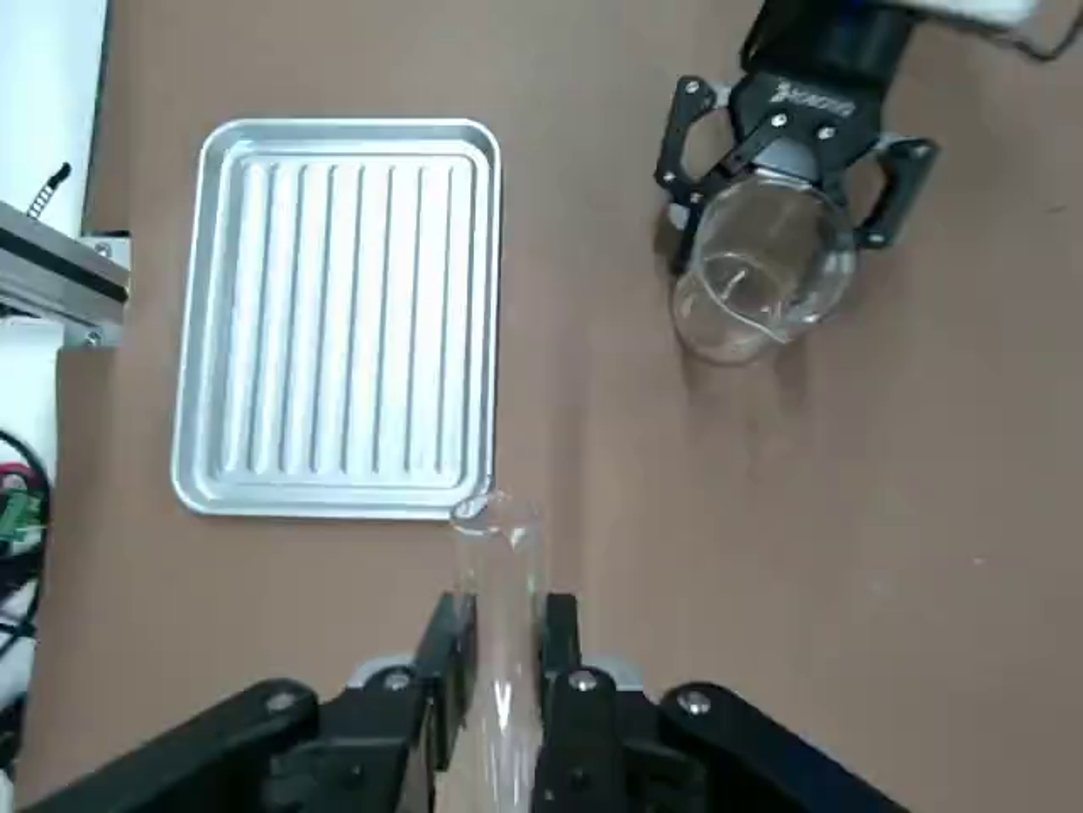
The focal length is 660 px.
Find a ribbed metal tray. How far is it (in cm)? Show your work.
Position in the image: (335, 385)
Opposite edges: (331, 515), (343, 121)
Size in pixels = √((343 − 331)² + (515 − 121)²) = 394 px
Real size ≈ 25.9 cm
Distance = focal length × real size ÷ size in pixels = 660 × 25.9 ÷ 394 = 43.4 cm
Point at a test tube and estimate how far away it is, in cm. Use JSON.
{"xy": [498, 525], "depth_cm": 13.6}
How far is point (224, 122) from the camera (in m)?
0.442
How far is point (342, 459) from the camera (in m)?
0.411
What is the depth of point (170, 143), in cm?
44.3
